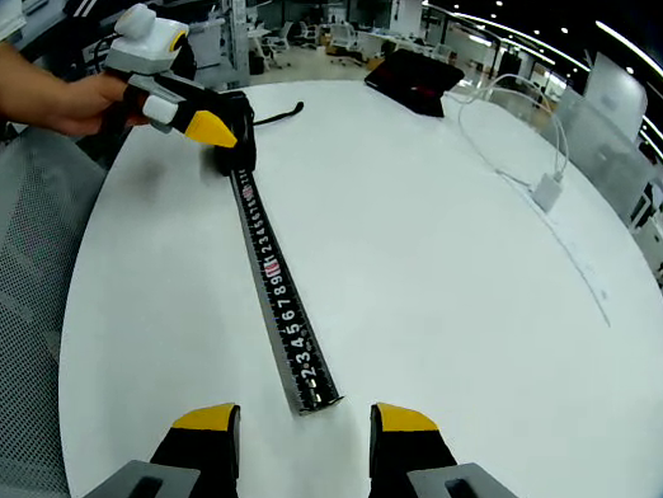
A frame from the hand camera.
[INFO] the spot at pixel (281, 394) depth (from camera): 5.7 in.
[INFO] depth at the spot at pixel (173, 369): 5.6 in.
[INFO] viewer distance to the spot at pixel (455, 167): 13.4 in.
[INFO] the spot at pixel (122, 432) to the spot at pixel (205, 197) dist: 9.0 in.
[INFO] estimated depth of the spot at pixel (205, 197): 9.9 in.
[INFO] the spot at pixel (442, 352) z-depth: 6.8 in.
